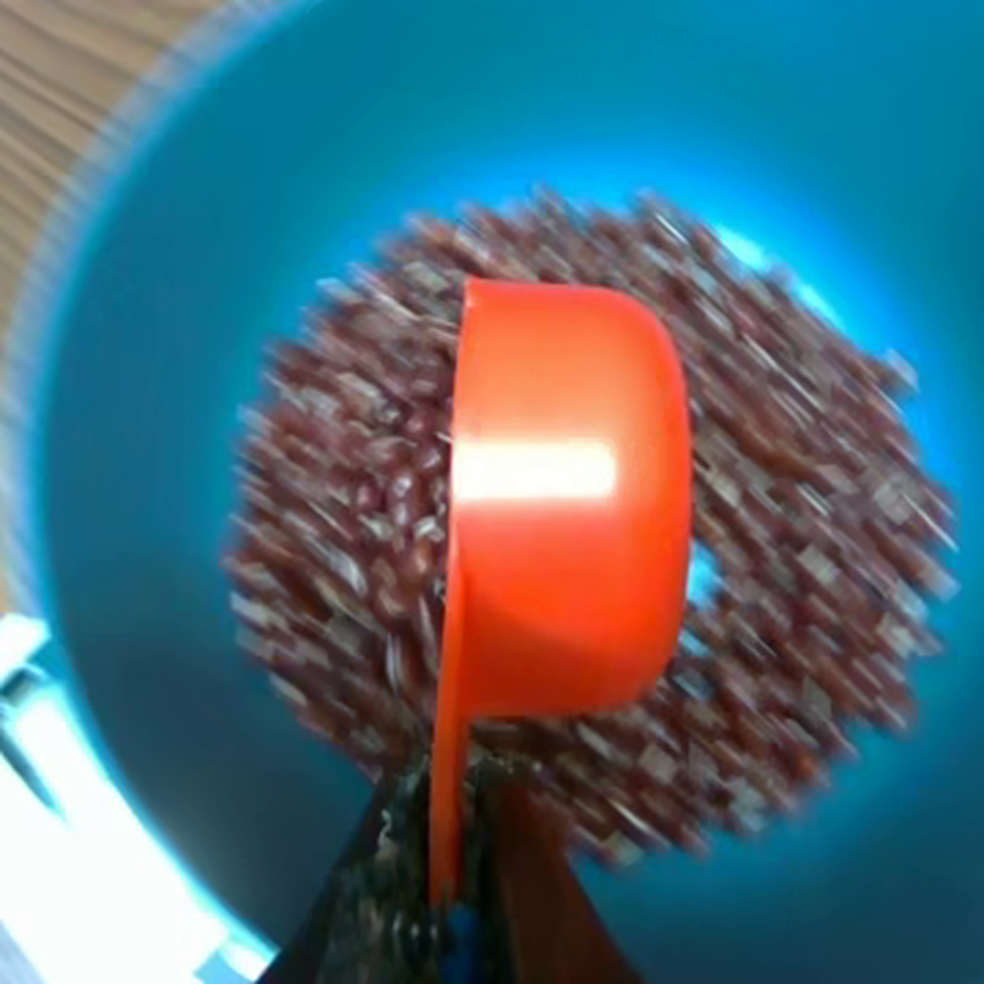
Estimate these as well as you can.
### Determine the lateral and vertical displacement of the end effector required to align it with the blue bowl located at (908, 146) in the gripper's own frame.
7.5 cm to the right; 6.1 cm up

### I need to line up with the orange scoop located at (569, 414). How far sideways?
1.1 cm to the right

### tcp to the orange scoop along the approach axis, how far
2.6 cm

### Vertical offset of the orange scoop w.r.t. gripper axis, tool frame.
3.6 cm up

